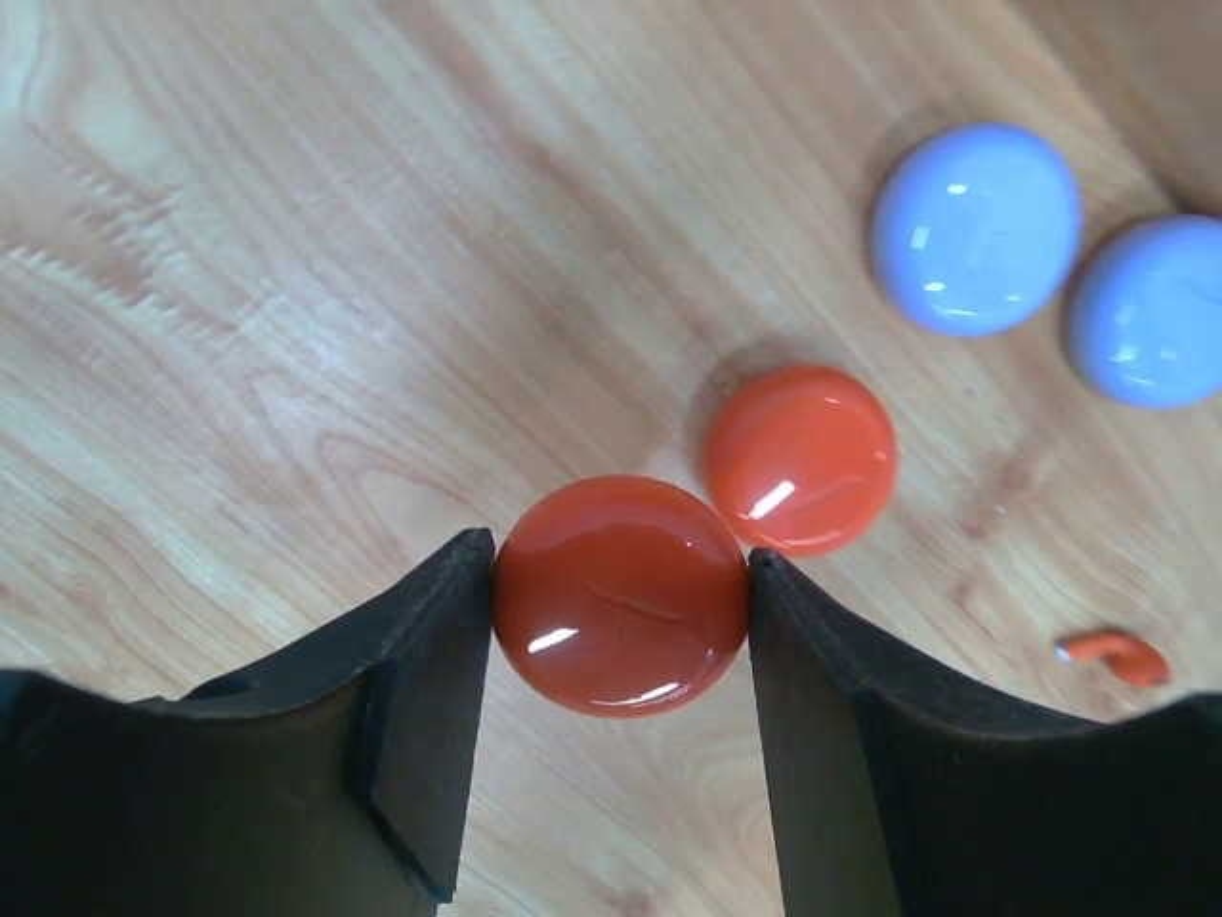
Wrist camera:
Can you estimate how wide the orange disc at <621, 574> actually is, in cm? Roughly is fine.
5
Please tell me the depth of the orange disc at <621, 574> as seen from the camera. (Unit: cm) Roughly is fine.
13
